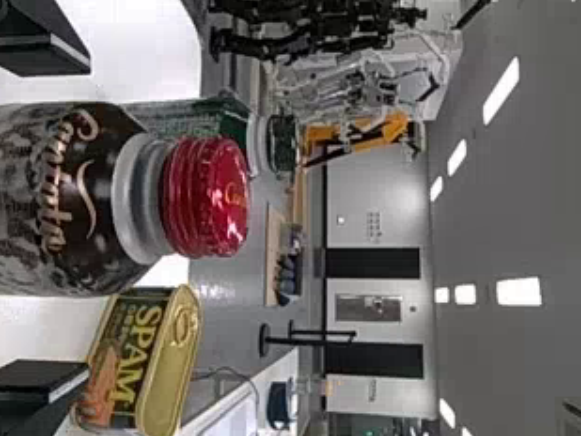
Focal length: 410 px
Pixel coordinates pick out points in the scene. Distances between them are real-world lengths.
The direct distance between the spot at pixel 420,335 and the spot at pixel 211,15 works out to 6.14 m.
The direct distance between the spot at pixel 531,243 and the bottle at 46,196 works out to 4.47 m.
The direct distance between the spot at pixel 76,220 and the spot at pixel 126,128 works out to 0.03 m.
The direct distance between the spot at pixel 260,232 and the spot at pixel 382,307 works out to 3.83 m.
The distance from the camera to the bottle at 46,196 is 0.11 m.
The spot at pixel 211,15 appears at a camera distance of 2.69 m.
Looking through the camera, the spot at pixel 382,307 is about 7.17 m away.
